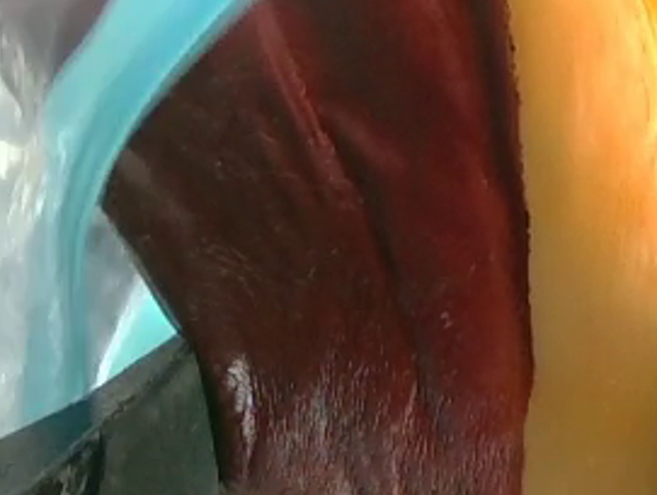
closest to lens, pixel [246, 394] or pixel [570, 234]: Pixel [570, 234].
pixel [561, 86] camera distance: 10.3 cm.
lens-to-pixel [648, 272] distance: 10.7 cm.
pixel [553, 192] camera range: 10.6 cm.
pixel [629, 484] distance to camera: 11.4 cm.
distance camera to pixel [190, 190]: 12.1 cm.
